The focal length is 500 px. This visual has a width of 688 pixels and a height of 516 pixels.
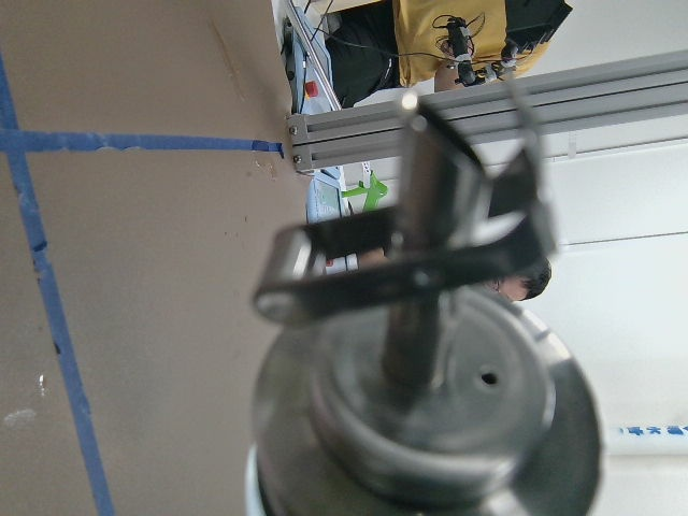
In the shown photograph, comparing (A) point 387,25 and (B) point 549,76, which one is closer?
(B) point 549,76

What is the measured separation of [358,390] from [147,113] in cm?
26.6

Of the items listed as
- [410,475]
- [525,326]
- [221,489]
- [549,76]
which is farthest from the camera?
[549,76]

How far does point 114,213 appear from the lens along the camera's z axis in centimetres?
28.5

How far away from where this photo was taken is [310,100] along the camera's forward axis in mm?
940

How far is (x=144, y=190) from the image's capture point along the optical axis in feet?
1.029

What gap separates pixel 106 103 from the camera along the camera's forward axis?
11.32 inches

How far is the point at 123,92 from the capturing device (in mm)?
304

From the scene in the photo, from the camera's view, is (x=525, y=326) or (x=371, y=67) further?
(x=371, y=67)

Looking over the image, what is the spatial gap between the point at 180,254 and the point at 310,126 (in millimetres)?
280

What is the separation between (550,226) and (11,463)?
22.8 centimetres

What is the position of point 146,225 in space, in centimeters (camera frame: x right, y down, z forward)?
(-12.5, -2.0, 31.2)

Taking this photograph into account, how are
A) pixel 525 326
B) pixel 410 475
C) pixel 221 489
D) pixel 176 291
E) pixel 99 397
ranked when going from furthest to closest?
pixel 221 489, pixel 176 291, pixel 99 397, pixel 525 326, pixel 410 475

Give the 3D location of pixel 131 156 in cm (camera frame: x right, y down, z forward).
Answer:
(-13.1, -6.1, 30.5)

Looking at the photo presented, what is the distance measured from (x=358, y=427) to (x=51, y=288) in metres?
0.181

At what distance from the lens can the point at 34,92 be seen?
238 millimetres

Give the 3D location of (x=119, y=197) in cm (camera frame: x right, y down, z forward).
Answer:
(-13.2, -3.5, 29.0)

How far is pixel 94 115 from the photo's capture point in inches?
10.89

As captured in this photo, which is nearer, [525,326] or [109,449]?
[525,326]

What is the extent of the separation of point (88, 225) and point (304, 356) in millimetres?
176

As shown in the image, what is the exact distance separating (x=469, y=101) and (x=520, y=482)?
465mm

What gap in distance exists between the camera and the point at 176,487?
1.034 ft

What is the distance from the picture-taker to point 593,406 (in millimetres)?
141
